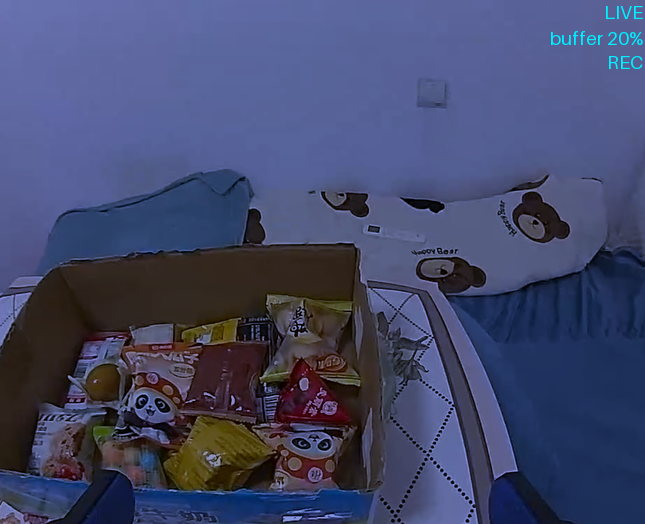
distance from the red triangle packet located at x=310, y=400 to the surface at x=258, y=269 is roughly five inches
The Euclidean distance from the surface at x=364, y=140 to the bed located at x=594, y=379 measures thirty inches.
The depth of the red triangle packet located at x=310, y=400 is twelve inches.
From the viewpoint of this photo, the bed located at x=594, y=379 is twenty-eight inches away.
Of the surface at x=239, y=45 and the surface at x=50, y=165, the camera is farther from the surface at x=50, y=165.
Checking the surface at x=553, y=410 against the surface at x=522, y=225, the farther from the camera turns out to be the surface at x=522, y=225.
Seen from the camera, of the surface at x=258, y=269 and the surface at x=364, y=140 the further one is the surface at x=364, y=140.
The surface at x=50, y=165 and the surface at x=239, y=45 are twenty-seven inches apart.
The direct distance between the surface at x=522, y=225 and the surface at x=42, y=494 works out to forty inches.
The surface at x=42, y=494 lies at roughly nine inches from the camera.
